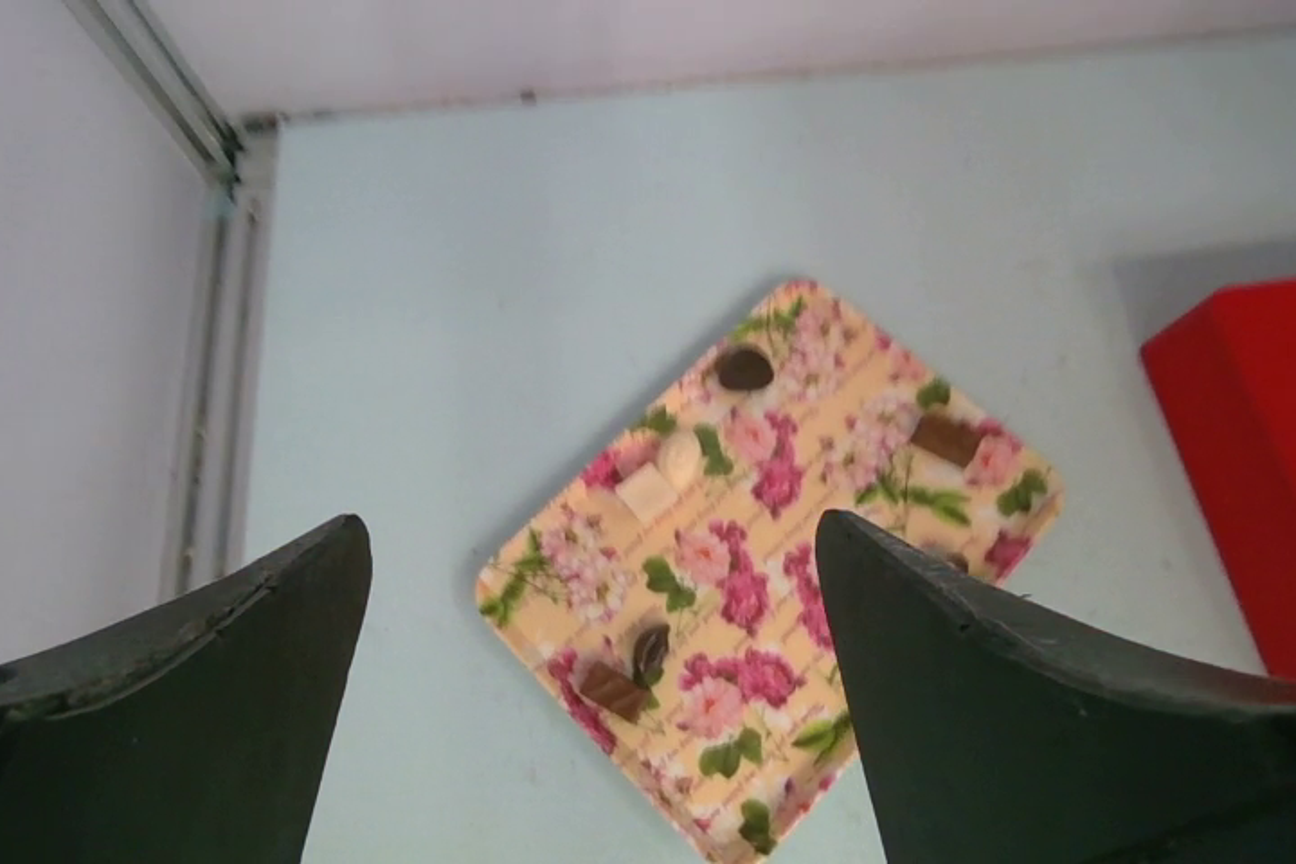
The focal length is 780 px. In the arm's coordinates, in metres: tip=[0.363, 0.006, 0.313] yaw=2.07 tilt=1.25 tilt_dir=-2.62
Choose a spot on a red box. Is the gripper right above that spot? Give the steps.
Red box: pixel (1253, 359)
Spot straight below the gripper: (627, 658)
Error right in the image ≈ 0.341 m
Error up in the image ≈ 0.145 m
Image right, in the arm's axes = (cos(yaw), sin(yaw)) = (cos(2.07), sin(2.07)) = (-0.479, 0.878)
Image up, in the arm's axes = (-sin(yaw), cos(yaw)) = (-0.878, -0.479)
Move = error right × image right + error up × image up = 0.341 × (-0.479, 0.878) + 0.145 × (-0.878, -0.479) = (-0.291, 0.230) m
New position = tip + move = (0.363, 0.006) + (-0.291, 0.230) = (0.072, 0.236) m
Length of the move = √((-0.291)² + 0.230²) = 0.371 m
Lined up (within 0.02 m)? 0.371 ≥ 0.02, so no
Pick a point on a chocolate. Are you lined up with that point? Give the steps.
Chocolate: pixel (607, 688)
Spot straight below the gripper: (627, 658)
Error right in the image ≈ -0.011 m
Error up in the image ≈ -0.017 m
Image right, in the arm's axes = (cos(yaw), sin(yaw)) = (cos(2.07), sin(2.07)) = (-0.479, 0.878)
Image up, in the arm's axes = (-sin(yaw), cos(yaw)) = (-0.878, -0.479)
Move = error right × image right + error up × image up = -0.011 × (-0.479, 0.878) + (-0.017) × (-0.878, -0.479) = (0.020, -0.002) m
New position = tip + move = (0.363, 0.006) + (0.020, -0.002) = (0.383, 0.004) m
Length of the move = √(0.020² + (-0.002)²) = 0.02010 m
Lined up (within 0.02 m)? 0.02010 ≥ 0.02, so no
